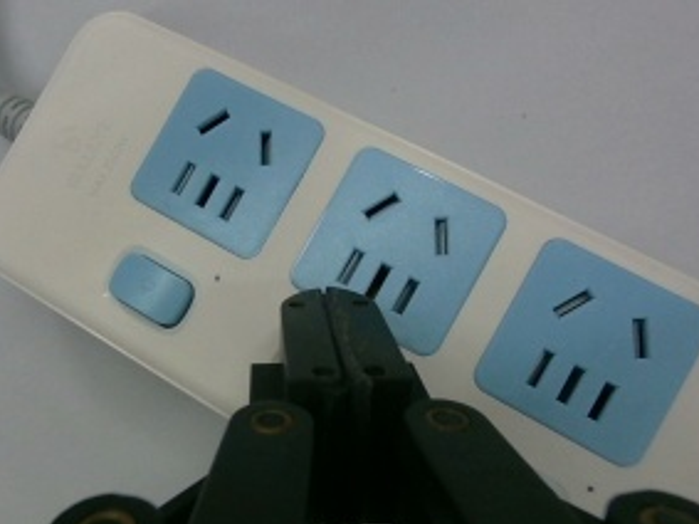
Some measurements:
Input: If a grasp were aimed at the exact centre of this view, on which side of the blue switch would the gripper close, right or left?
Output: Right.
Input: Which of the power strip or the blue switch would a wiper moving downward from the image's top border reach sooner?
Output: The power strip.
